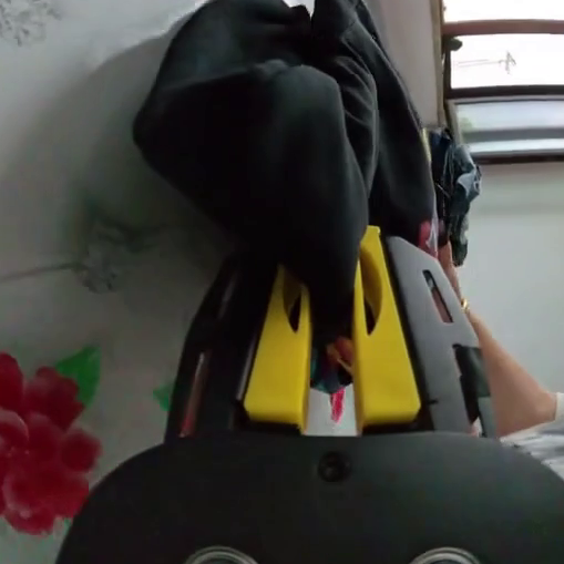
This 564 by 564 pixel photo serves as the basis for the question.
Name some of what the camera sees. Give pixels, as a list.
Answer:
- black hoodie (282, 127)
- flowered bedsheet (4, 150)

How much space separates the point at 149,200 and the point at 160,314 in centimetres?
6.0

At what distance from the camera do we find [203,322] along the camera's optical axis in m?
0.09

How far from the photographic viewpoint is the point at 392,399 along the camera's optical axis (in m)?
0.07

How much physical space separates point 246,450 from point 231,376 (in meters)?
0.02

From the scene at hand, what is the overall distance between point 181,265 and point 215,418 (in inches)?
4.99

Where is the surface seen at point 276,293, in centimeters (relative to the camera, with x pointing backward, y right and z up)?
(-9.3, -0.2, -0.3)

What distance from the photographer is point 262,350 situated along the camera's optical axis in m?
0.08

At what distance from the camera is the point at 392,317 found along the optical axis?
82 mm

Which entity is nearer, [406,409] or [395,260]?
[406,409]

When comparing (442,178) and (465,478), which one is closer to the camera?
(465,478)

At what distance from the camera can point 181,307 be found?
18.0 centimetres

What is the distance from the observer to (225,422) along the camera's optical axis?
0.07 meters

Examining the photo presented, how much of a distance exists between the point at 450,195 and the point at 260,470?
742 mm

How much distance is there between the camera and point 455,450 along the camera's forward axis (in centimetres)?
4.9

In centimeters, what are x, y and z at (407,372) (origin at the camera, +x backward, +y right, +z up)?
(-7.0, 2.9, -2.3)

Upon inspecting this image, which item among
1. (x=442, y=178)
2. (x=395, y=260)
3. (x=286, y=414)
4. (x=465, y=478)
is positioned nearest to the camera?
(x=465, y=478)

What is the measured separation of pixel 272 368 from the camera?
0.249 feet
